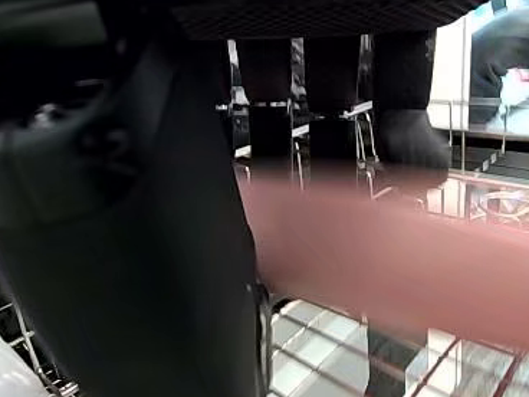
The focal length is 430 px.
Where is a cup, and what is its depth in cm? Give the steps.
Location: (460, 271)
Edge pixels: (461, 338), (488, 225)
Size in the image = √((488 - 461)² + (338 - 225)²) = 116 px
Actual size ≈ 2.9 cm
Depth = focal length × actual size / size in the image = 430 × 2.9 / 116 = 10.8 cm
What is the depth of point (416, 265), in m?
0.107
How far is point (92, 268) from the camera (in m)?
0.048
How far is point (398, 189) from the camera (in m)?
0.110
